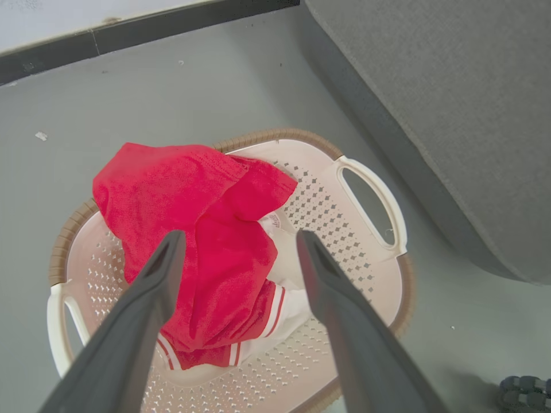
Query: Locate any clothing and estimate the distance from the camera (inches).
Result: (x=179, y=189), 9.8 in
